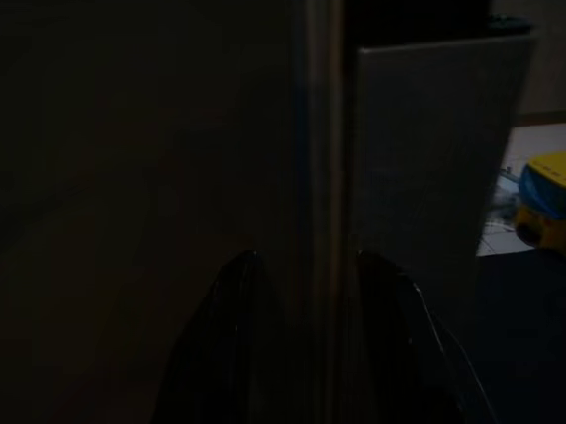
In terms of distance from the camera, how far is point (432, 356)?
6.8 centimetres

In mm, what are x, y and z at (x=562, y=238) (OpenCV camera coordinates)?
(624, 60, 886)

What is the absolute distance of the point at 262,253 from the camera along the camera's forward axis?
105mm

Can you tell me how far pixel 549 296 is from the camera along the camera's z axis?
858 millimetres

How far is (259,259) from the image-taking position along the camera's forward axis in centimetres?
10.0

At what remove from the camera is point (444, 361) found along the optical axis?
0.067 meters

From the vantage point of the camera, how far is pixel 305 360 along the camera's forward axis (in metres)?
0.119

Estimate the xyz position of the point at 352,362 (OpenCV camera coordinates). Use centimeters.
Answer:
(2.0, 4.4, 11.6)

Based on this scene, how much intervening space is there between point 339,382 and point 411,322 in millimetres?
59

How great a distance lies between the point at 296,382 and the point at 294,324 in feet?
0.100

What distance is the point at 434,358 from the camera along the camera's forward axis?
0.068 meters

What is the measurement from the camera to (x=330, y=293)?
0.112 meters

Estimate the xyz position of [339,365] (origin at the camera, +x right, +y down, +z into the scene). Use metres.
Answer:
(0.017, 0.045, 0.118)

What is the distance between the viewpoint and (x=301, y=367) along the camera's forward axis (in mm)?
122
